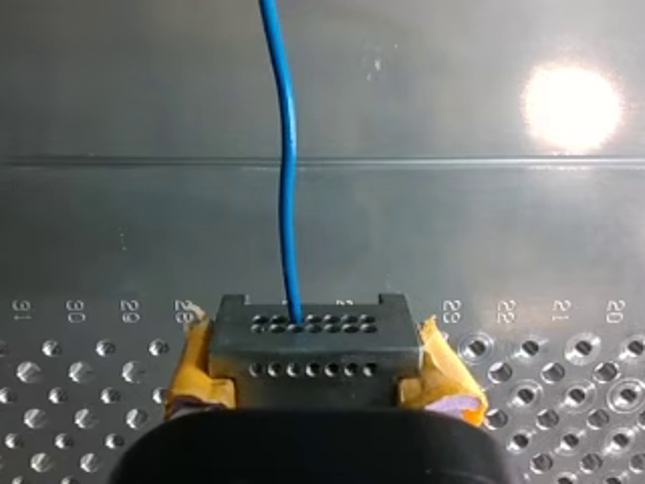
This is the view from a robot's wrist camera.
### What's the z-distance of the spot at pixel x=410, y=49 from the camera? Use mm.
202

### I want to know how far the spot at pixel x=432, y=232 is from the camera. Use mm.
219

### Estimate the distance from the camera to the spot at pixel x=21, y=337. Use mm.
225

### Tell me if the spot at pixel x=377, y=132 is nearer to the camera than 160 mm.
No

